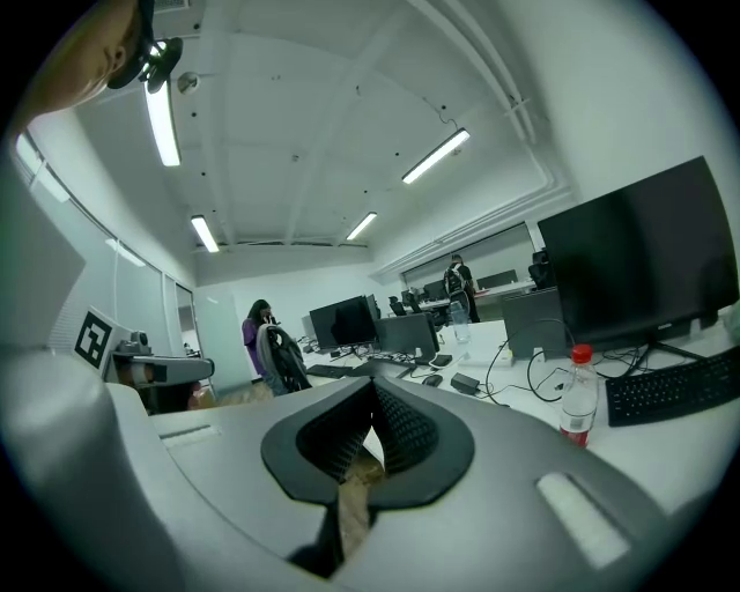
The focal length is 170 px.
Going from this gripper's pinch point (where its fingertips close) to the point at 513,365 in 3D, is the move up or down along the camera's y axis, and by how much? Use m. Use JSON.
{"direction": "down", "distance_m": 0.225}

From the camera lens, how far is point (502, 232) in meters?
2.85

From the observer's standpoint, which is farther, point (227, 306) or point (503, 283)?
point (227, 306)

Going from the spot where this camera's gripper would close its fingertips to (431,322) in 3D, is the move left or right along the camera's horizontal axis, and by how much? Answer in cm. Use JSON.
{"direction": "right", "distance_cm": 32.8}

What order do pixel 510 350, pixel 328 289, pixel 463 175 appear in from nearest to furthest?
pixel 510 350 → pixel 463 175 → pixel 328 289

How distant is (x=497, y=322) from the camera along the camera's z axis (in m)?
1.08

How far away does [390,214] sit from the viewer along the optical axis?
14.402 ft

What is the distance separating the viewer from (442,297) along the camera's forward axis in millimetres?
4197

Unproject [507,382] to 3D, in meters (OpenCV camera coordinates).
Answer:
(0.448, 0.299, 0.454)

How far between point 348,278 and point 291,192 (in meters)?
2.92

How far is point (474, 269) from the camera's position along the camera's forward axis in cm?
350.7

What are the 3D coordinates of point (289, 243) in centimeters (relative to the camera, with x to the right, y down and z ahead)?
(-227.2, -134.9, 443.9)

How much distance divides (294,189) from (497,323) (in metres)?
3.63

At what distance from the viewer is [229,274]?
139.79 inches

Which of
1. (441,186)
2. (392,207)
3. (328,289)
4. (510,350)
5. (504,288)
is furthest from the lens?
(328,289)

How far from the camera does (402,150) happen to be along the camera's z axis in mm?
2406

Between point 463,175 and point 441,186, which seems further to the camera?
point 441,186

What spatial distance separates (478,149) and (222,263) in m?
6.05

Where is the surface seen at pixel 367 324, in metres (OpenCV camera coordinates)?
(-0.036, 0.231, 1.237)

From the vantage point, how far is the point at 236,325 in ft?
11.05

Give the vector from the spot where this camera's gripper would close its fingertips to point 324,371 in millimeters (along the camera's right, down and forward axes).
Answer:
(-314, 481, 979)

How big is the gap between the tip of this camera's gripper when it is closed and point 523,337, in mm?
694

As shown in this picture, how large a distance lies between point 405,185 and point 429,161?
4.588 ft

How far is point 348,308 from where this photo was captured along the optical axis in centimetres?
130.5

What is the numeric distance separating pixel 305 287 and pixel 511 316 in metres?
4.61

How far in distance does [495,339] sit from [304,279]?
179.55 inches
